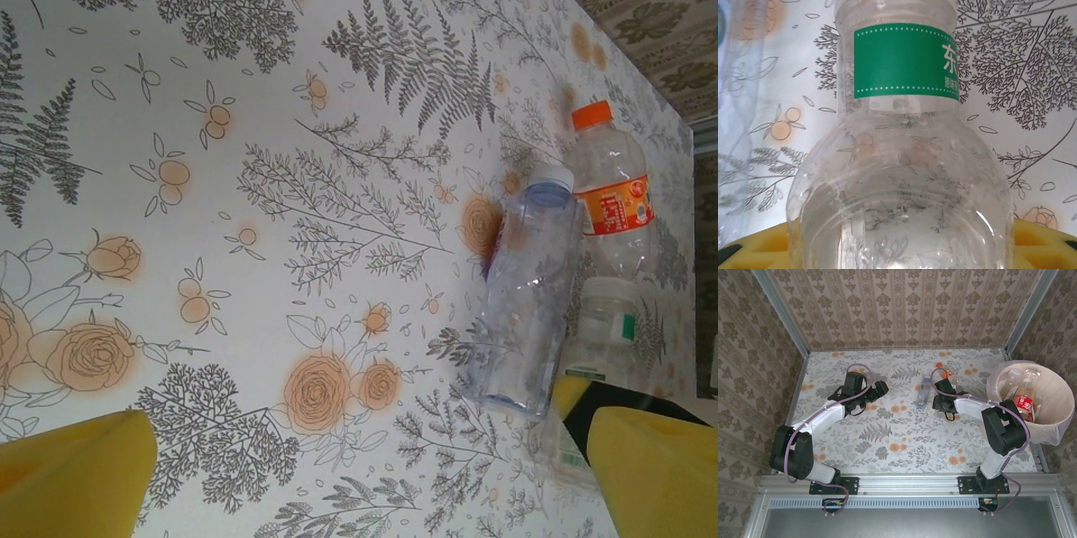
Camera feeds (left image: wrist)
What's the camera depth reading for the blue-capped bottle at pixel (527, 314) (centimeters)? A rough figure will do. 29
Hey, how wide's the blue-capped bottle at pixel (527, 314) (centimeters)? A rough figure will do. 6
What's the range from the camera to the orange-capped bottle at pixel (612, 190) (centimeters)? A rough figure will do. 37
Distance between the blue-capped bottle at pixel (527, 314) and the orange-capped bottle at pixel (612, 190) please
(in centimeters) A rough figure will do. 16
